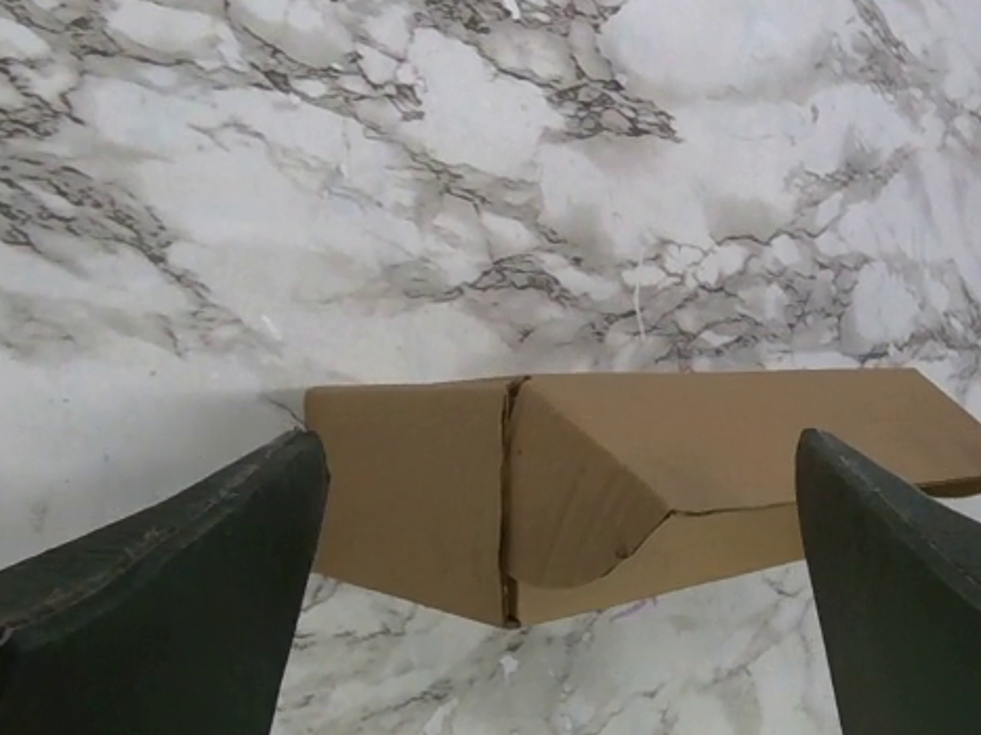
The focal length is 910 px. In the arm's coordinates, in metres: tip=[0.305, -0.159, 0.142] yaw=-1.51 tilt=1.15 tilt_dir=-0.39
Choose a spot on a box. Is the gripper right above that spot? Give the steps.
Box: at (627, 484)
Where the gripper would land: (229, 436)
Offset right in the image ~ 0.026 m
Offset up in the image ~ -0.008 m
Image right, in the arm's axes = (cos(yaw), sin(yaw)) = (cos(-1.51), sin(-1.51)) = (0.061, -0.998)
Image up, in the arm's axes = (-sin(yaw), cos(yaw)) = (0.998, 0.061)
Move = offset right * image right + offset up * image up = 0.026 * (0.061, -0.998) + (-0.008) * (0.998, 0.061) = (-0.006, -0.026) m
New position = tip + move = (0.305, -0.159) + (-0.006, -0.026) = (0.299, -0.185) m
Distance to move = sqrt((-0.006)**2 + (-0.026)**2) = 0.027 m
Lined up (within 0.02 m)? 0.027 >= 0.02, so no
